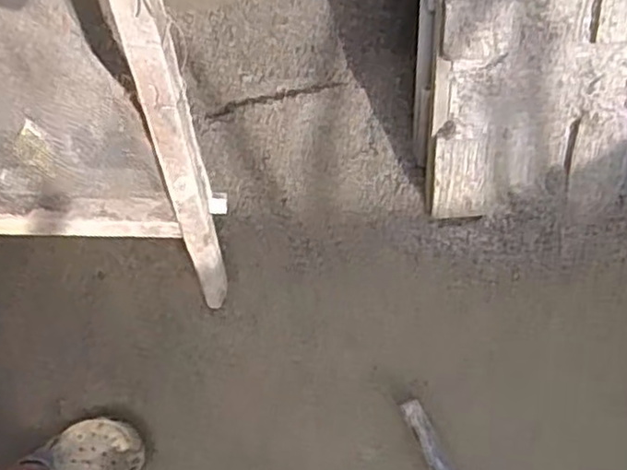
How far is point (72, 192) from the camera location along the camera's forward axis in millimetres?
1049

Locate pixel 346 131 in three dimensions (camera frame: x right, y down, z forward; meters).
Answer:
(0.063, -0.205, 1.391)

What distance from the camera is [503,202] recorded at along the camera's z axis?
127.6cm

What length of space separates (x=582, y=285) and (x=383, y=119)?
1.563 ft

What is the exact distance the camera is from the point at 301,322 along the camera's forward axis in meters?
1.27

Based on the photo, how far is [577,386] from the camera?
47.00 inches

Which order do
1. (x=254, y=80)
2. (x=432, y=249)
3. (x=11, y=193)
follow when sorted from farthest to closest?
(x=254, y=80) > (x=432, y=249) > (x=11, y=193)

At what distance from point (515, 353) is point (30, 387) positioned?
2.757 ft

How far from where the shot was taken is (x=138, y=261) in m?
1.32

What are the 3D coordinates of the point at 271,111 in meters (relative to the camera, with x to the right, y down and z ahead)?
(-0.085, -0.248, 1.406)

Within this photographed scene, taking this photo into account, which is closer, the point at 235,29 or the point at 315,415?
the point at 315,415

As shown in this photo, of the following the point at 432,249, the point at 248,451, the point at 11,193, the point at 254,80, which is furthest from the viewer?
the point at 254,80

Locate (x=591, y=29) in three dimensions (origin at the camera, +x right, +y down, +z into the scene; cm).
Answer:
(42.6, -31.6, 110.2)

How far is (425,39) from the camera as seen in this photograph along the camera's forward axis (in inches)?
47.19

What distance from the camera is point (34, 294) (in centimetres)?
130.6

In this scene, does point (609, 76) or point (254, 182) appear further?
point (254, 182)

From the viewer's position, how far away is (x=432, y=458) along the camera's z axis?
1.08 meters

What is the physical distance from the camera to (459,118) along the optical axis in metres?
1.19

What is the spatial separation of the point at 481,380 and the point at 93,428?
64.3cm

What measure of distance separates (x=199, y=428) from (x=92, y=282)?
348mm

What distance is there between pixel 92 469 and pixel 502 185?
33.07 inches

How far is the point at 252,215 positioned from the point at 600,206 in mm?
634

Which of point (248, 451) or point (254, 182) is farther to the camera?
point (254, 182)
